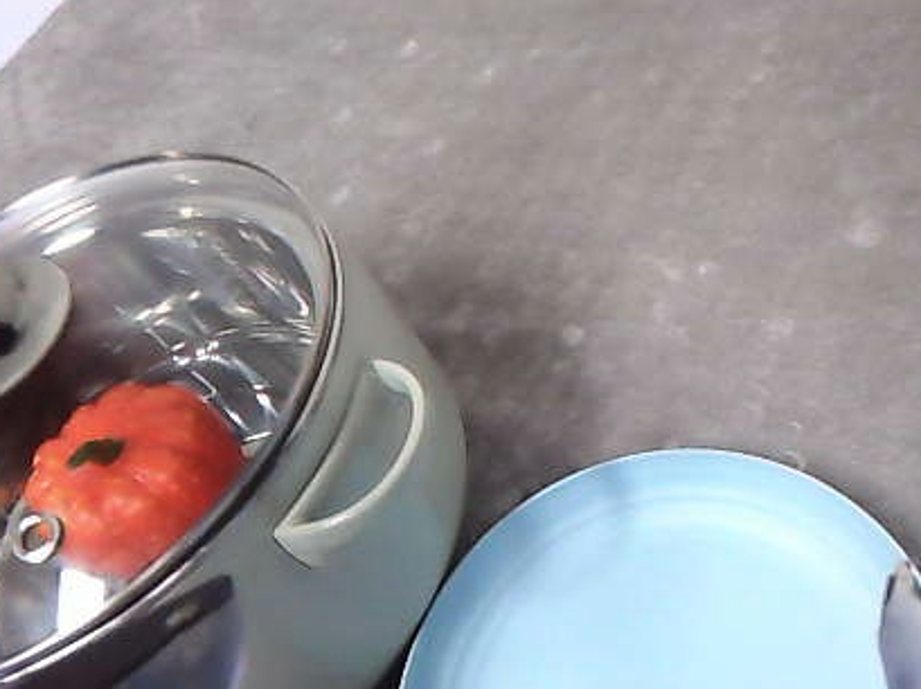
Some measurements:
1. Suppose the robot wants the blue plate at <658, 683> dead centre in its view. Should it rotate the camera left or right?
right
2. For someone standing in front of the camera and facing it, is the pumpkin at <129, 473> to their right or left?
right
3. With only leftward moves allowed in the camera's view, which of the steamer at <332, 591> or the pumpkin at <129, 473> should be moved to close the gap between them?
the steamer
